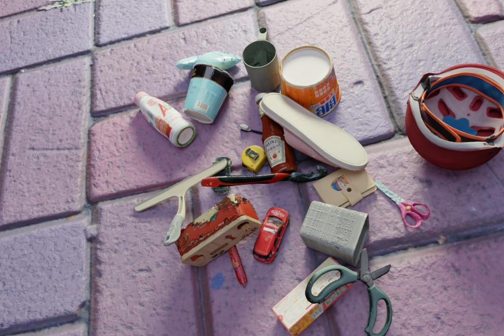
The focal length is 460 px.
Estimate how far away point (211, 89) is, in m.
1.077
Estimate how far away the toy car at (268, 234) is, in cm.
96.3
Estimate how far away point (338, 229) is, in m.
0.871
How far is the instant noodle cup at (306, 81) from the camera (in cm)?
108.1
